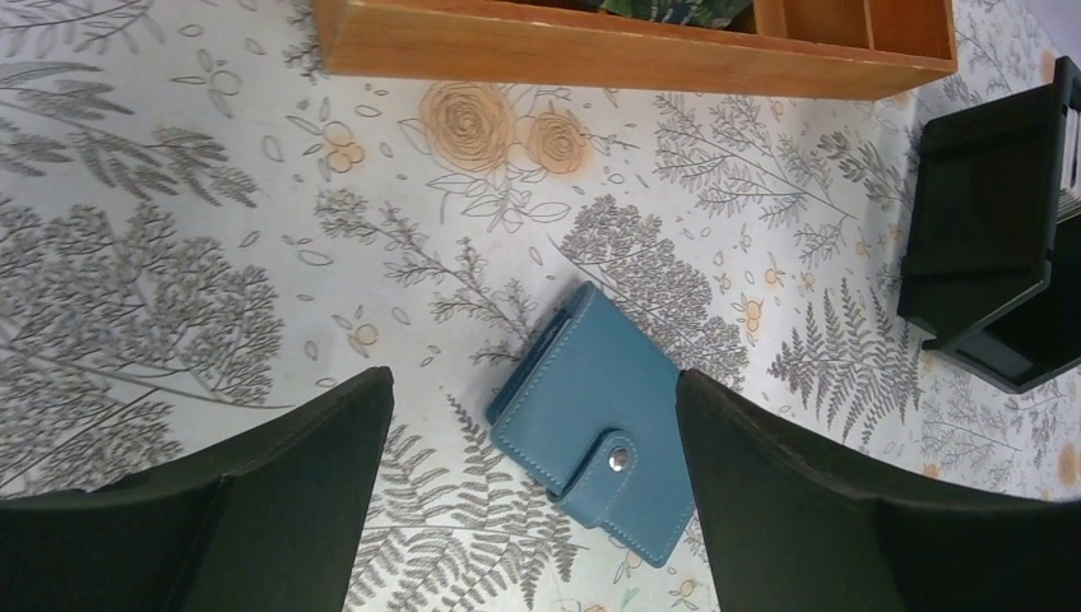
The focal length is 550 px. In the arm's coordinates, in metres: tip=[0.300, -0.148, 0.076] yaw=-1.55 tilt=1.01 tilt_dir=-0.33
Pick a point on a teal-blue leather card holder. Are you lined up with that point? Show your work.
Teal-blue leather card holder: pixel (579, 415)
Going straight down, the gripper lands at: (446, 367)
Error right in the image ≈ 0.049 m
Error up in the image ≈ -0.019 m
Image right, in the arm's axes = (cos(yaw), sin(yaw)) = (cos(-1.55), sin(-1.55)) = (0.021, -1.000)
Image up, in the arm's axes = (-sin(yaw), cos(yaw)) = (1.000, 0.021)
Move = error right · image right + error up · image up = 0.049 · (0.021, -1.000) + (-0.019) · (1.000, 0.021) = (-0.018, -0.049) m
Target = tip + move = (0.300, -0.148) + (-0.018, -0.049) = (0.282, -0.197) m
Distance to move = √((-0.018)² + (-0.049)²) = 0.052 m
Lined up (within 0.02 m)? 0.052 ≥ 0.02, so no
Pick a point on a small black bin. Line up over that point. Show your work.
Small black bin: pixel (992, 258)
Going straight down, the gripper lands at: (446, 367)
Error right in the image ≈ 0.312 m
Error up in the image ≈ 0.060 m
Image right, in the arm's axes = (cos(yaw), sin(yaw)) = (cos(-1.55), sin(-1.55)) = (0.021, -1.000)
Image up, in the arm's axes = (-sin(yaw), cos(yaw)) = (1.000, 0.021)
Move = error right · image right + error up · image up = 0.312 · (0.021, -1.000) + 0.060 · (1.000, 0.021) = (0.067, -0.311) m
Target = tip + move = (0.300, -0.148) + (0.067, -0.311) = (0.367, -0.459) m
Distance to move = √(0.067² + (-0.311)²) = 0.318 m
Lined up before moving (within 0.02 m)? 0.318 ≥ 0.02, so no
